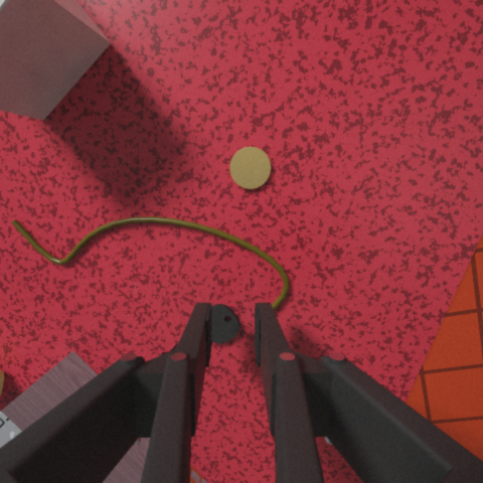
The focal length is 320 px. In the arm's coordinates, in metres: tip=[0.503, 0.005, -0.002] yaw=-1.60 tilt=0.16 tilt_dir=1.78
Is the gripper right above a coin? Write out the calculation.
Coin: pixel (250, 167)
Spot straight below the gripper: (239, 306)
Error right in the picture ≈ 0.005 m
Error up in the picture ≈ 0.073 m
Picture right, in the arm's axes = (cos(yaw), sin(yaw)) = (cos(-1.60), sin(-1.60)) = (-0.029, -1.000)
Picture up, in the arm's axes = (-sin(yaw), cos(yaw)) = (1.000, -0.029)
Move = error right × picture right + error up × picture up = 0.005 × (-0.029, -1.000) + 0.073 × (1.000, -0.029) = (0.073, -0.007) m
New position = tip + move = (0.503, 0.005) + (0.073, -0.007) = (0.576, -0.002) m
Length of the move = √(0.073² + (-0.007)²) = 0.073 m
Lined up (within 0.02 m)? 0.073 ≥ 0.02, so no
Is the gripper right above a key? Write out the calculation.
Key: pixel (222, 324)
Spot straight below the gripper: (239, 306)
Error right in the picture ≈ -0.009 m
Error up in the picture ≈ -0.009 m
Picture right, in the arm's axes = (cos(yaw), sin(yaw)) = (cos(-1.60), sin(-1.60)) = (-0.029, -1.000)
Picture up, in the arm's axes = (-sin(yaw), cos(yaw)) = (1.000, -0.029)
Move = error right × picture right + error up × picture up = -0.009 × (-0.029, -1.000) + (-0.009) × (1.000, -0.029) = (-0.009, 0.009) m
New position = tip + move = (0.503, 0.005) + (-0.009, 0.009) = (0.494, 0.014) m
Length of the move = √((-0.009)² + 0.009²) = 0.013 m
Lined up (within 0.02 m)? 0.013 < 0.02, so yes
